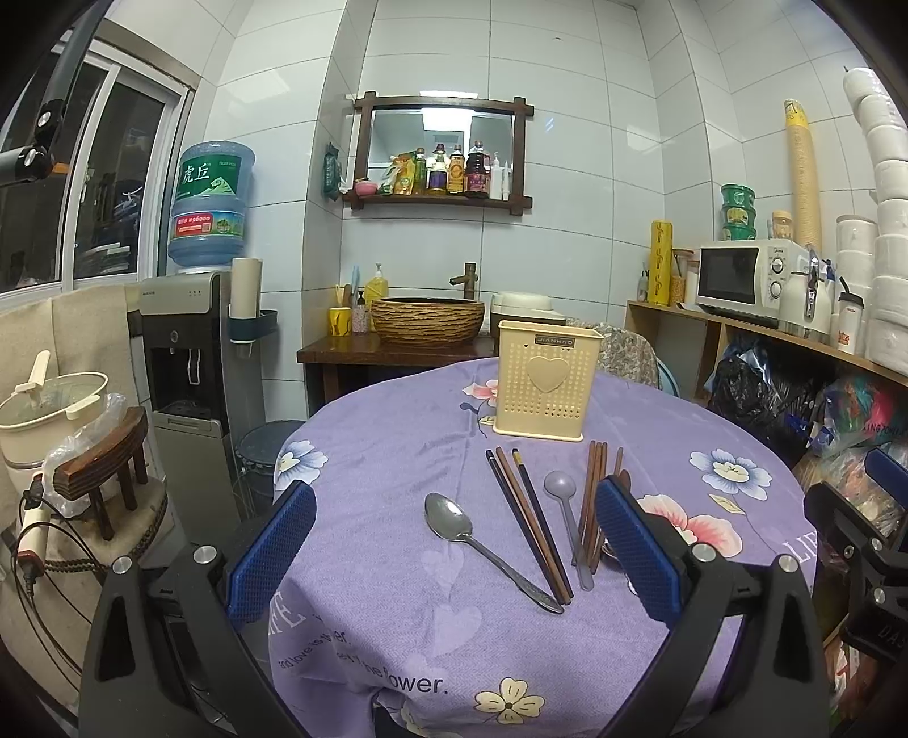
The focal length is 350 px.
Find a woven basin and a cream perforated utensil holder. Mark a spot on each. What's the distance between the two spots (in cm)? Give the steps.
Woven basin: at (417, 321), depth ≈ 101.4 cm
Cream perforated utensil holder: at (546, 365), depth ≈ 45.0 cm
Offset across the image ≈ 27.7 cm
Depth offset = 101.4 − 45.0 = 56.4 cm
Distance = √(offset across the image² + depth offset²) = √(27.7² + 56.4²) = 62.8 cm
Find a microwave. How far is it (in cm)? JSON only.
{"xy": [742, 275], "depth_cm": 79.1}
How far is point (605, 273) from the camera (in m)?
1.40
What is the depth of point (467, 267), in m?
1.30
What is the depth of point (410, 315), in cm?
100.8
